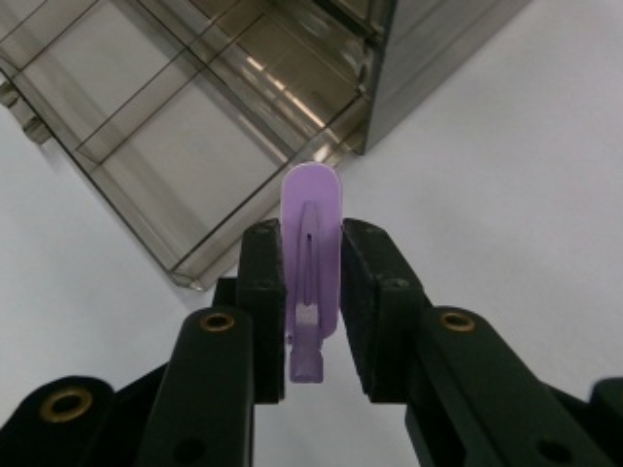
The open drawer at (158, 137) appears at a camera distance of 18.7 cm.
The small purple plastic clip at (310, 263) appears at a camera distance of 9.4 cm.
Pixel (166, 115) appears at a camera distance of 18.9 cm.
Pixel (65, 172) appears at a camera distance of 18.7 cm.
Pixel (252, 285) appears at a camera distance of 7.5 cm.
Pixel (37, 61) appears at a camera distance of 19.9 cm.
